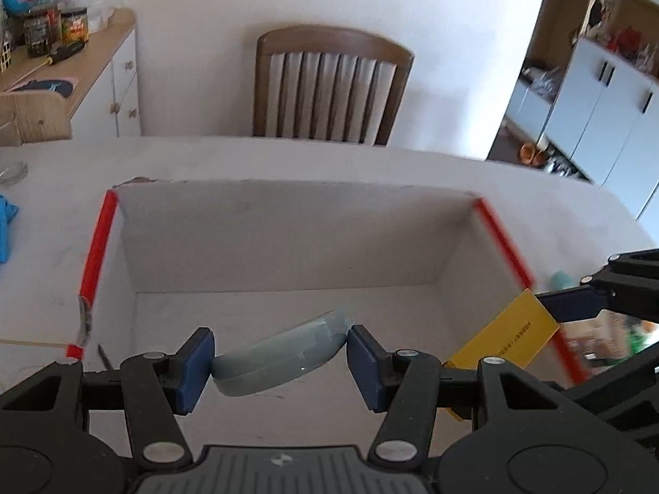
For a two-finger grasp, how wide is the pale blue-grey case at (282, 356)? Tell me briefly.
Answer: Around 1.6 cm across.
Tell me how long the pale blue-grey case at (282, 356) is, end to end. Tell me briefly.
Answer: Probably 4.9 cm.
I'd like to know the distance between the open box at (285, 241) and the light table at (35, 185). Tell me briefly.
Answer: Looks like 32.5 cm.
